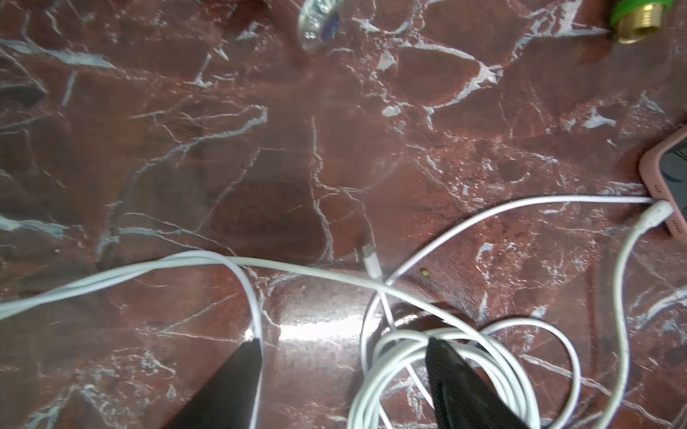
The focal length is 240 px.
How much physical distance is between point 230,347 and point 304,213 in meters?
0.10

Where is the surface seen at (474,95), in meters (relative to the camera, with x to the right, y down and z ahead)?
(0.094, -0.080, 0.173)

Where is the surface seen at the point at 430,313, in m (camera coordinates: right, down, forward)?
(0.063, 0.067, 0.178)

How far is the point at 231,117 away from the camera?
0.529 feet

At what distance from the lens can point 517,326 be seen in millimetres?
186

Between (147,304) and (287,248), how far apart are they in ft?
0.32

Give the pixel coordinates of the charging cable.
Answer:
[579, 199]

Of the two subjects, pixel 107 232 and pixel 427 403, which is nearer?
pixel 107 232

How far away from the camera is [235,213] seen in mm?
165

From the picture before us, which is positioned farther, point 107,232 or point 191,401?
point 107,232

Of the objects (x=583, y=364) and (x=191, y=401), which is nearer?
(x=191, y=401)

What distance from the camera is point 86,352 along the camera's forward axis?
16.2 cm

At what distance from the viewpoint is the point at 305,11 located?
0.13m

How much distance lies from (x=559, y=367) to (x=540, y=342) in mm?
25

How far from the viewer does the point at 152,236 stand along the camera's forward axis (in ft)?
0.53

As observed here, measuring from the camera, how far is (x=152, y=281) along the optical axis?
16.3 cm

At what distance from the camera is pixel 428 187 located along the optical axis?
0.572 feet

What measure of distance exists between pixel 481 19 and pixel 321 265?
0.648 feet
